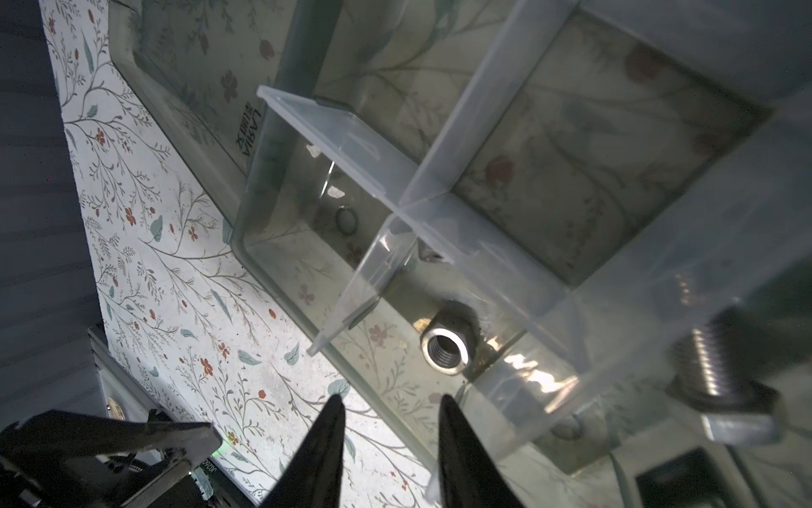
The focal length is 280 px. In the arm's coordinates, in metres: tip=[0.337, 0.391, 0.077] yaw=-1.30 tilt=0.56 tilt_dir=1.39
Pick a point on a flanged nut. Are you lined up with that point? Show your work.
Flanged nut: pixel (446, 339)
Going straight down, the gripper lands at: (438, 339)
Error right in the image ≈ 0.002 m
Error up in the image ≈ -0.004 m
Image right, in the arm's axes = (cos(yaw), sin(yaw)) = (cos(-1.30), sin(-1.30)) = (0.267, -0.964)
Image up, in the arm's axes = (-sin(yaw), cos(yaw)) = (0.964, 0.267)
Move = error right × image right + error up × image up = 0.002 × (0.267, -0.964) + (-0.004) × (0.964, 0.267) = (-0.003, -0.003) m
Goal = tip + move = (0.337, 0.391) + (-0.003, -0.003) = (0.334, 0.388) m
Length of the move = √((-0.003)² + (-0.003)²) = 0.004 m
Lined up (within 0.02 m)? 0.004 < 0.02, so yes
